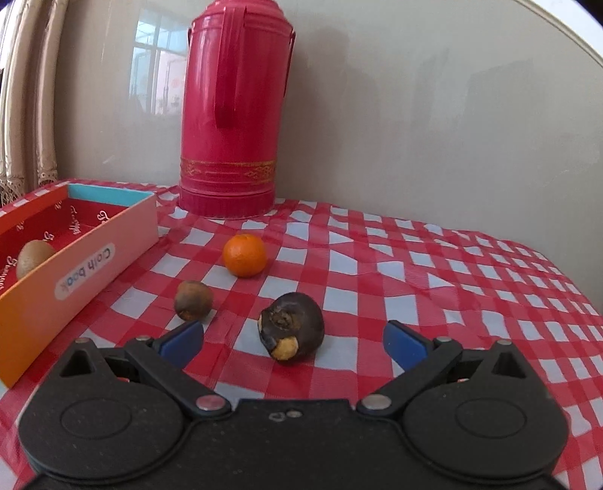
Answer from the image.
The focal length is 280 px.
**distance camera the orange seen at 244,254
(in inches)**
9.6

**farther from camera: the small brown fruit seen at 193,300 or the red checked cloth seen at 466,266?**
red checked cloth

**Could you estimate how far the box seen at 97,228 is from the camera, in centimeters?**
18.4

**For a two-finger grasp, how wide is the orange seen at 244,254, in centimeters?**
3.9

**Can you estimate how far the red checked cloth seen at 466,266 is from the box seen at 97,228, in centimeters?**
41.5

